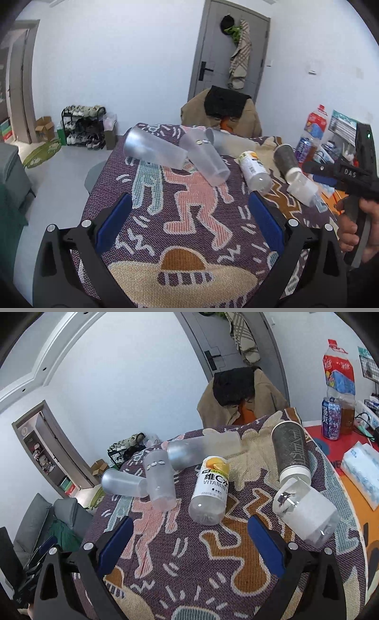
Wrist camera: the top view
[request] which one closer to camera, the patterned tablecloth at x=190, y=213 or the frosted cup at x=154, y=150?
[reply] the patterned tablecloth
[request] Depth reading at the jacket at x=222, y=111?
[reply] around 0.98 metres
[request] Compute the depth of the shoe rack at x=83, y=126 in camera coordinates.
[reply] around 1.46 metres
